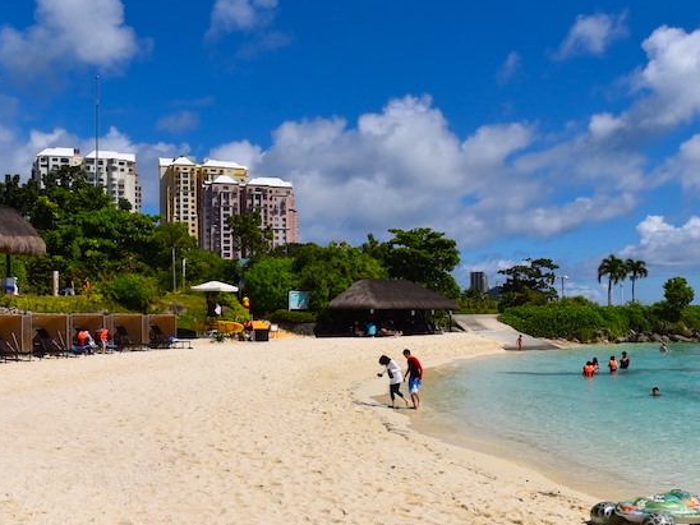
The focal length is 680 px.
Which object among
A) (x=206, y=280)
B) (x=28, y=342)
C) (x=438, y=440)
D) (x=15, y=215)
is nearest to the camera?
(x=438, y=440)

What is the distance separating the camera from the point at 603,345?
145 feet

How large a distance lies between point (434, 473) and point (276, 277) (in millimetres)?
29504

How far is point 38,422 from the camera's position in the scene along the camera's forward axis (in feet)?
33.4

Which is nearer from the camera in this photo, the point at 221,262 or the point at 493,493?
the point at 493,493

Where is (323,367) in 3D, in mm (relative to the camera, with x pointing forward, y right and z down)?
(21381, -768, 3310)

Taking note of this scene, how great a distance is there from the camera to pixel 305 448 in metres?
8.93

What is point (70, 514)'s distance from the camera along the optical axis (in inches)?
231

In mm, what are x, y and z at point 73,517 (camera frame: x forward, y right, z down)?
(5772, -2227, 2094)

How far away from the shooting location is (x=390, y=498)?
6.64m

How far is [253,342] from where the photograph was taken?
28.9m

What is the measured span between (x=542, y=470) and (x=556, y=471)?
0.20m

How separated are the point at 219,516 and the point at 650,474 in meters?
6.22

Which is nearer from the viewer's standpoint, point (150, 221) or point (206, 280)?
point (150, 221)

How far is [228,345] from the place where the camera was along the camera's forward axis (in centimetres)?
2711

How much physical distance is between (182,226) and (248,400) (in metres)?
41.5

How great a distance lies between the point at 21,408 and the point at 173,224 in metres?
44.8

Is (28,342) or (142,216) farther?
(142,216)

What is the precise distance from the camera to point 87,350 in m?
22.7

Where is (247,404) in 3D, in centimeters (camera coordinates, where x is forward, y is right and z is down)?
(1274, -186, 264)

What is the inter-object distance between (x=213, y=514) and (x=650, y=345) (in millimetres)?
44542

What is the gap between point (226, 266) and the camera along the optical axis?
4869cm

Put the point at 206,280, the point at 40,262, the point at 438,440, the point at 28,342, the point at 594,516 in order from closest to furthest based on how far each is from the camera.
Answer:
the point at 594,516 → the point at 438,440 → the point at 28,342 → the point at 40,262 → the point at 206,280
